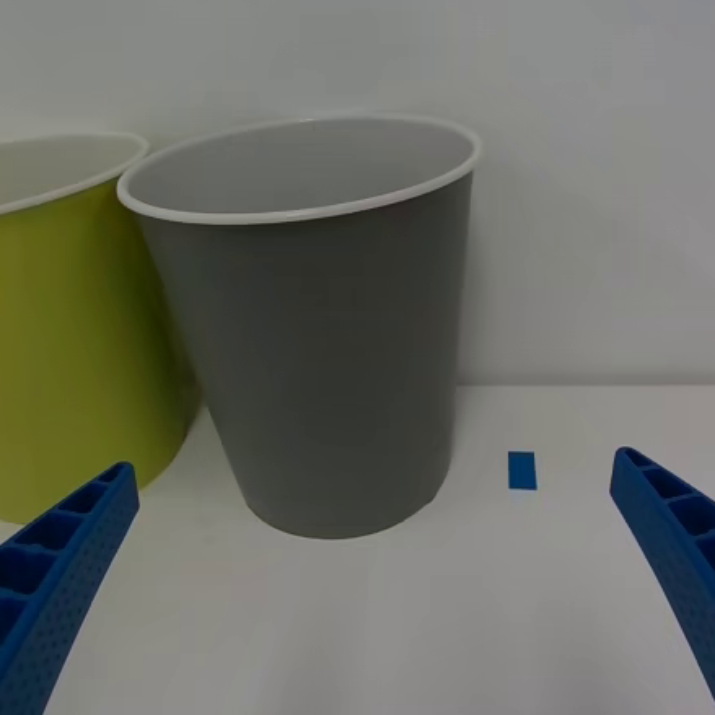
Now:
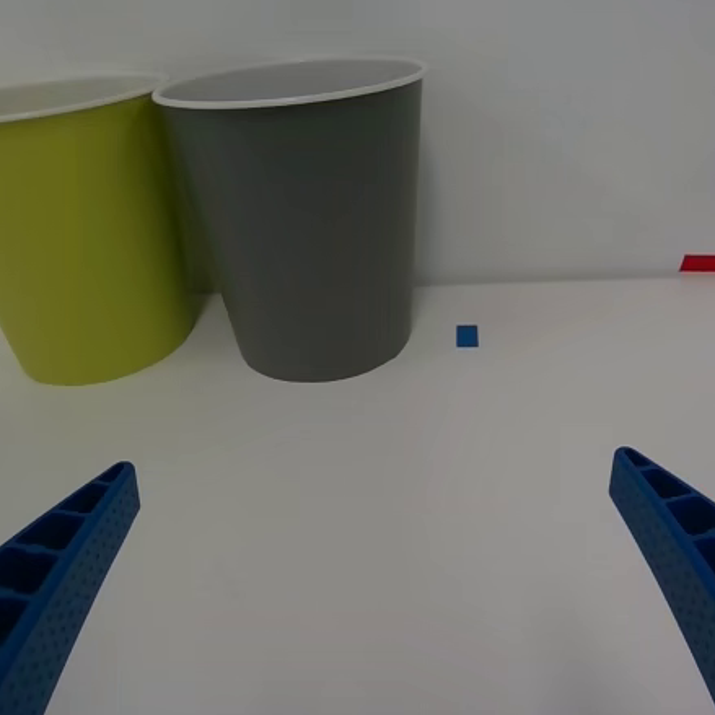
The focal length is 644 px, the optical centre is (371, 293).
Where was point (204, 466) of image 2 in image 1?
[179, 676]
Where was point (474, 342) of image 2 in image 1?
[531, 483]
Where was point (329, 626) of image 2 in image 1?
out of view
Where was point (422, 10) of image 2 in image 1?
[470, 60]
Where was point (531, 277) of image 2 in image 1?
[599, 376]
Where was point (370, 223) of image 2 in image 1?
[400, 355]
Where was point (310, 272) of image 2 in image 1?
[321, 416]
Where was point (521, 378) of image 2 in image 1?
[594, 544]
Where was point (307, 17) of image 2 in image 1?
[325, 68]
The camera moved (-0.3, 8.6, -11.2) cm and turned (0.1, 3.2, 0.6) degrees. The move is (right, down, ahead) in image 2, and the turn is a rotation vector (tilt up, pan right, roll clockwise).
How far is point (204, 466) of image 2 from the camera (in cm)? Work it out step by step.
In image 1: (179, 676)
Lens distortion: too large to triangulate
Depth by eye ≈ 44.2 cm
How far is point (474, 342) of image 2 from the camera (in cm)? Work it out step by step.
In image 1: (531, 483)
Lens distortion: small
With the camera's turn undone = (531, 483) rotated by (-0.1, -3.2, -0.6) degrees = (495, 480)
Parallax in y = 480 - 342 = 138 px
Pixels from centre = 480 - 293 = 187 px
Depth = (focal length · move down - pixels from centre · move ahead) / parallax = (644 · 8.6 - 187 · (-11.2)) / 138 = (5538.4 - (-2094.4)) / 138 = 7632.8 / 138 = 55.3 cm
